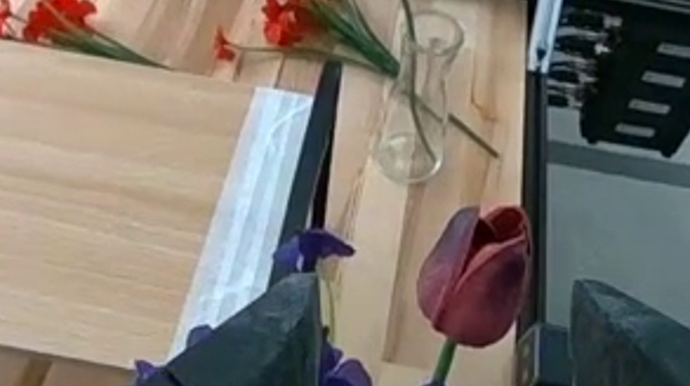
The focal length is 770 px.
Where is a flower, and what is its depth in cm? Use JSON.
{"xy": [472, 276], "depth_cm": 23.5}
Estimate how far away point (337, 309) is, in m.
0.566
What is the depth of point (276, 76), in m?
0.692
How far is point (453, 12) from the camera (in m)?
0.771
